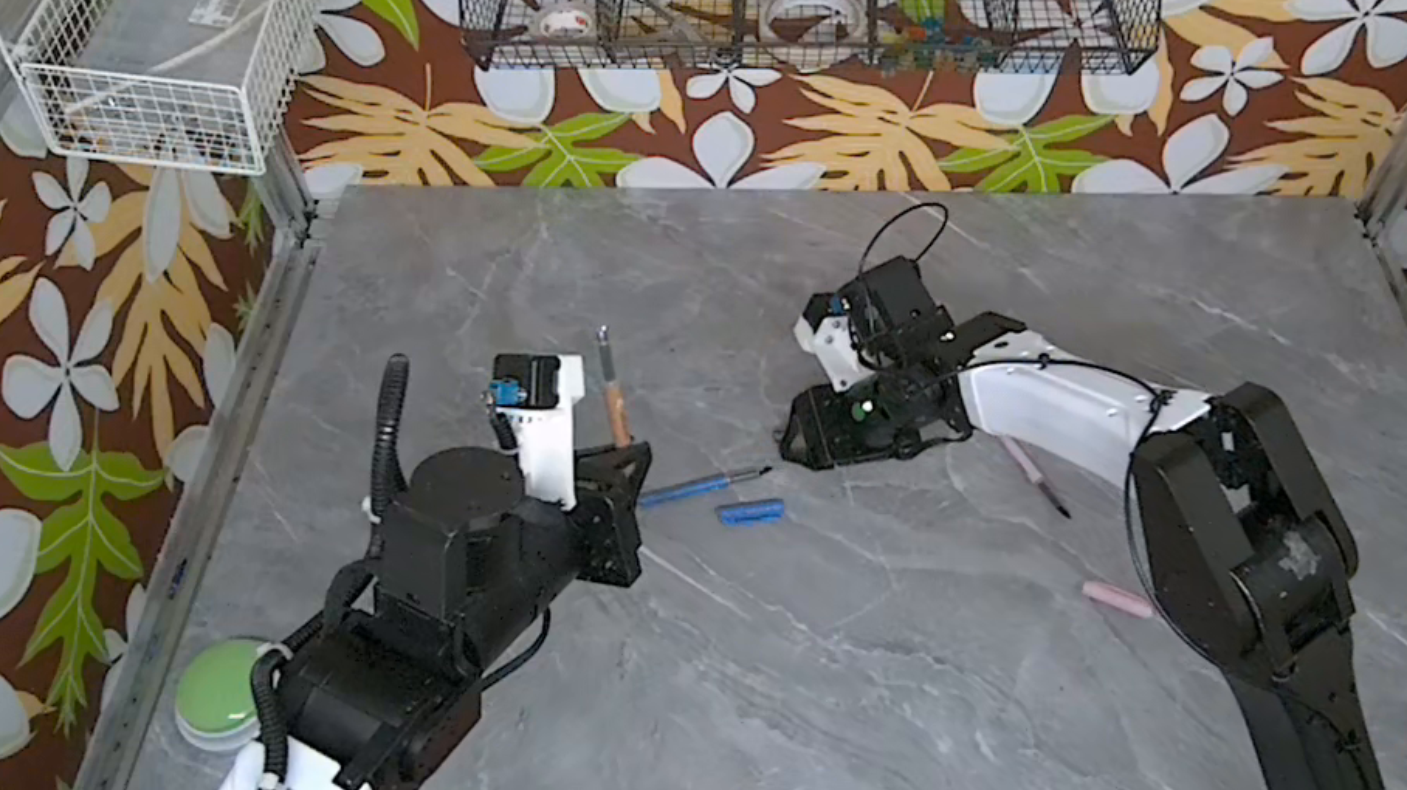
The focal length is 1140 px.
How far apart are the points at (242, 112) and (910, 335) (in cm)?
49.8
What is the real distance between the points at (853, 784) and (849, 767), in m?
0.012
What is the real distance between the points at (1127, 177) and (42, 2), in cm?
100.8
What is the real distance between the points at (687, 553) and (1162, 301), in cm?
54.7
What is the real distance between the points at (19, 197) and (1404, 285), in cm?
129.2
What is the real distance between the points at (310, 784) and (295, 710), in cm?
3.9
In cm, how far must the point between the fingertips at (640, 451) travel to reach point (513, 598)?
16.9
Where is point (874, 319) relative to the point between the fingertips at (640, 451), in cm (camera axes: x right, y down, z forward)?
16.6, -8.9, 10.5
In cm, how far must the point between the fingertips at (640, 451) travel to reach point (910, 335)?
22.3
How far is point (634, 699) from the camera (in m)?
0.900
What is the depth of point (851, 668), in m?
0.912
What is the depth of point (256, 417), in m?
1.081
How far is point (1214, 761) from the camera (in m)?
0.864
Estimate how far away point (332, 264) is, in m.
1.199
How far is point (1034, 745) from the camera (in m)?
0.872
